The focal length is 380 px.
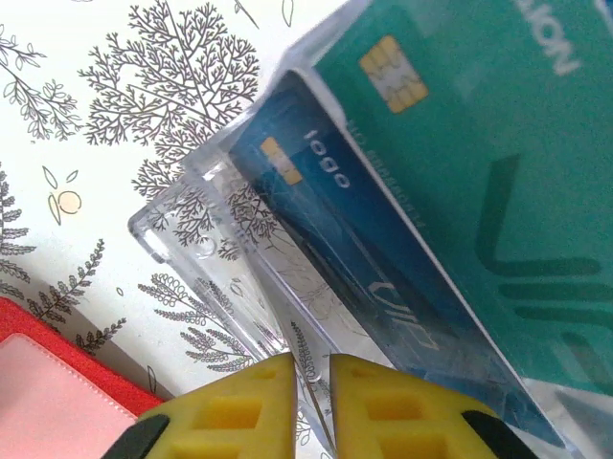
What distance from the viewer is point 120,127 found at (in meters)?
0.121

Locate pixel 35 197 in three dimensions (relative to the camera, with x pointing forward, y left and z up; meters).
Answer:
(0.120, 0.089, 0.010)

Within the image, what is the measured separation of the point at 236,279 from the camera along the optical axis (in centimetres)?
13.3

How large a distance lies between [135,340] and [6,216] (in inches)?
2.28

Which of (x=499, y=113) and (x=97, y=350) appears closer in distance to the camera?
(x=499, y=113)

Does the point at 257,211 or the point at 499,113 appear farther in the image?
the point at 257,211

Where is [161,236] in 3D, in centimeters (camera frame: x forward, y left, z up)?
(12.7, 5.0, -0.3)

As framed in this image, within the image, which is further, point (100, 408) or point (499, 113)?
point (100, 408)

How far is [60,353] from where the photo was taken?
0.113 metres

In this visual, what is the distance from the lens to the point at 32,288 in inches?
4.86

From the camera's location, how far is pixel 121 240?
0.125m

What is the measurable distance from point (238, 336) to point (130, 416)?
0.140 feet

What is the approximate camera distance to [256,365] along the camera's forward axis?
82 mm

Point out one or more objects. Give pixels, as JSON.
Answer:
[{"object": "clear acrylic rack", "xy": [192, 234]}, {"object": "teal card", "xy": [479, 153]}, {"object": "blue card", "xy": [364, 258]}]

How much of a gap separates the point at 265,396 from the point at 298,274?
0.218 ft

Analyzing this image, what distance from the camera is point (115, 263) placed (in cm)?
12.6

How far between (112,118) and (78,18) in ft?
0.102

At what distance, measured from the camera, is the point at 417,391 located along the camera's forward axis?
7.0 centimetres
